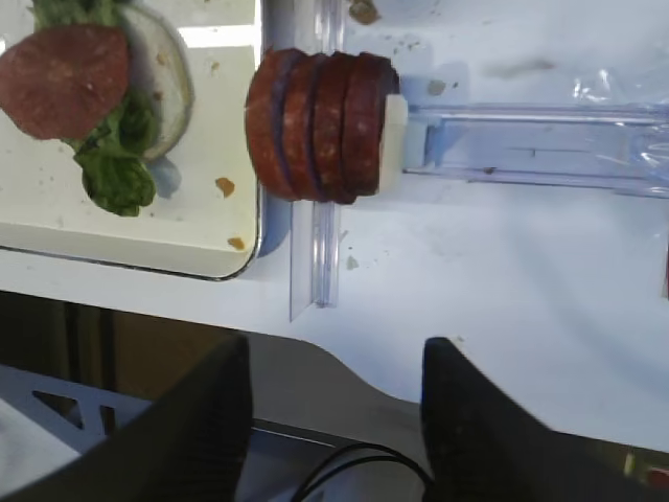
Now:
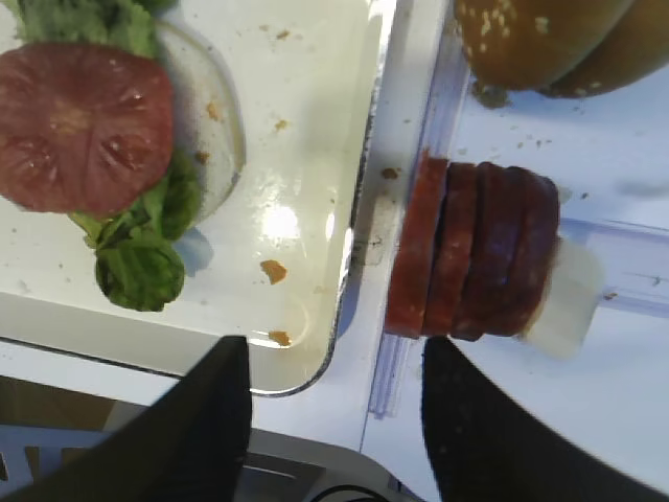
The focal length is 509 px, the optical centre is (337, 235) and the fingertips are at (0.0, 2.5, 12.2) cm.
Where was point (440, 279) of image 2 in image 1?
[286, 133]
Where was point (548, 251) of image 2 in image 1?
[372, 104]
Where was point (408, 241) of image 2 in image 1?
[252, 101]
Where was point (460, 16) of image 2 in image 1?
out of view
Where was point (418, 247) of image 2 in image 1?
[259, 104]
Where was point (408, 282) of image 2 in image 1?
[257, 133]
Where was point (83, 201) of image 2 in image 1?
[70, 127]
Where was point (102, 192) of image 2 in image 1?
[82, 120]
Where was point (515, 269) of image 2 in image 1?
[345, 121]
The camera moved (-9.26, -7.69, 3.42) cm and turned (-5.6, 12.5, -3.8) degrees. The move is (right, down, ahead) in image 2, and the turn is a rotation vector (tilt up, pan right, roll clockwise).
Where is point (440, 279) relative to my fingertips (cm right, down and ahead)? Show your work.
In image 1: (286, 133)
Lens distortion: small
Without the rotation = (286, 133) rotated by (5.6, -12.5, 3.8) degrees = (176, 66)
Shift in x = 176 - 440 = -264 px
Pixels from centre = 176 - 337 = -161 px
Depth = (focal length * move right - pixels from centre * move ahead) / shift = (509 * (-9.26) - (-161) * 3.42) / (-264) = (-4713.34 - (-550.62)) / (-264) = -4162.72 / (-264) = 15.8 cm
Right of the camera = (x - centre x) * depth / focal length = (440 - 337) * 15.8 / 509 = 3.2 cm
Down from the camera = (y - centre y) * depth / focal length = (279 - 235) * 15.8 / 509 = 1.4 cm
From the fingertips = (right, down, depth) - fingertips = (3.2, 1.4, 15.8) - (0.0, 2.5, 12.2) = (3.2, -1.1, 3.6) cm
If I closed now, would that point be between the fingertips? no
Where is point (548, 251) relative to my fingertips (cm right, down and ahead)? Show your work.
In image 1: (372, 104)
Lens distortion: small
Without the rotation = (372, 104) rotated by (5.6, -12.5, 3.8) degrees = (270, 47)
Shift in x = 270 - 548 = -278 px
Pixels from centre = 270 - 337 = -67 px
Depth = (focal length * move right - pixels from centre * move ahead) / shift = (509 * (-9.26) - (-67) * 3.42) / (-278) = (-4713.34 - (-229.14)) / (-278) = -4484.2 / (-278) = 16.1 cm
Right of the camera = (x - centre x) * depth / focal length = (548 - 337) * 16.1 / 509 = 6.7 cm
Down from the camera = (y - centre y) * depth / focal length = (251 - 235) * 16.1 / 509 = 0.5 cm
From the fingertips = (right, down, depth) - fingertips = (6.7, 0.5, 16.1) - (0.0, 2.5, 12.2) = (6.7, -2.0, 3.9) cm
If I closed now, would that point be between the fingertips? no
